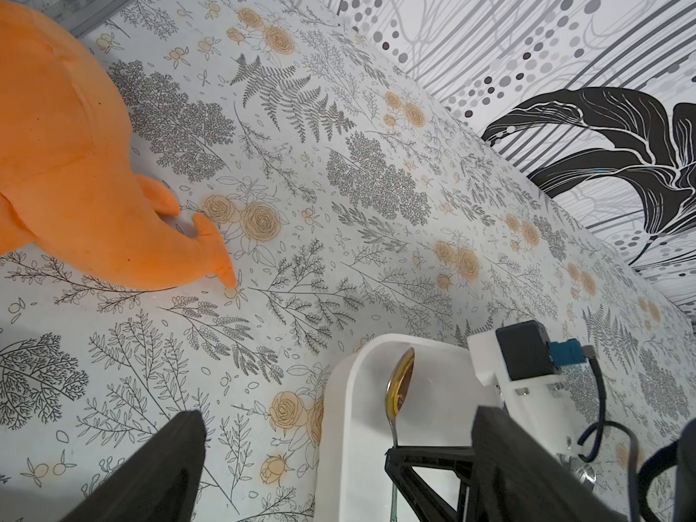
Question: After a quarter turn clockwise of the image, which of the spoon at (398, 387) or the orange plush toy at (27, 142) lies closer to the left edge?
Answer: The spoon

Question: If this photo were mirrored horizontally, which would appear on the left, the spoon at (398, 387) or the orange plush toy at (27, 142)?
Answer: The spoon

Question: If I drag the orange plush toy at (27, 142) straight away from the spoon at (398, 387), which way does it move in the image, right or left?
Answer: Left

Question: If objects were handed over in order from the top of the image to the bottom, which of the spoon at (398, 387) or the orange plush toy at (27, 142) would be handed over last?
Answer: The spoon

